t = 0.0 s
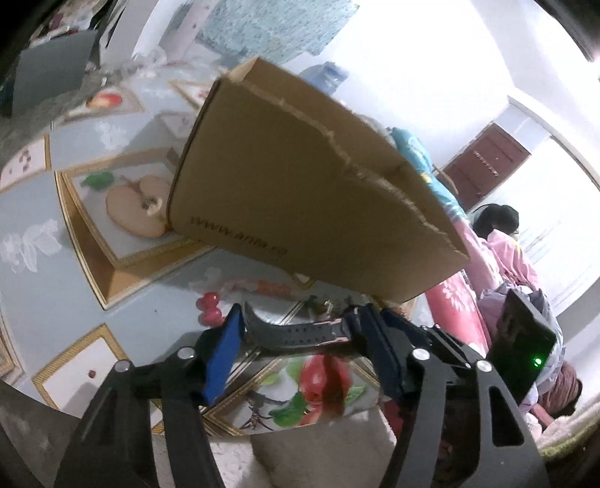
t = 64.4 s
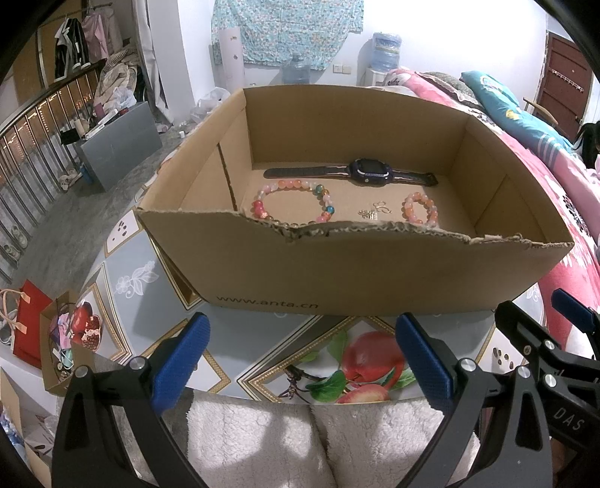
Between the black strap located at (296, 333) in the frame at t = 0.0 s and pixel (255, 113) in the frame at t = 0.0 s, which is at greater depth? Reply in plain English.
The more distant is the black strap located at (296, 333) in the frame at t = 0.0 s.
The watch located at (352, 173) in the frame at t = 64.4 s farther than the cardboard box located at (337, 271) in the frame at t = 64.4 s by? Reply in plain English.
Approximately 15.5 cm.
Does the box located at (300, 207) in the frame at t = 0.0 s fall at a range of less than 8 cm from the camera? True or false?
false
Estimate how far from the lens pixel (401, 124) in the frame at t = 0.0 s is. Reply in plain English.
213.1 cm from the camera.
